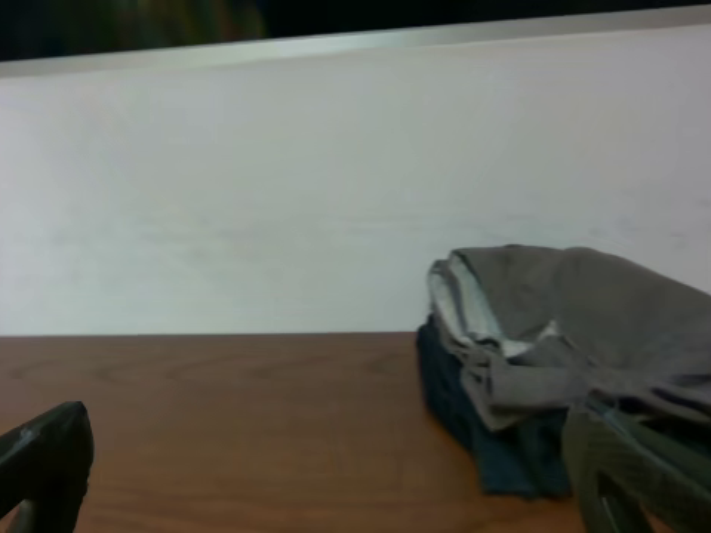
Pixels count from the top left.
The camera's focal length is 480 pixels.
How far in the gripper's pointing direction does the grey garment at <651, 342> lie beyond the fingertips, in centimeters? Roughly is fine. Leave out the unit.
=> 28
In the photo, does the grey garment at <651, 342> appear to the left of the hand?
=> No
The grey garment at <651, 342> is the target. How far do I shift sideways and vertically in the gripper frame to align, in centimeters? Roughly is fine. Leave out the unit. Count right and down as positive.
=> 28, 16
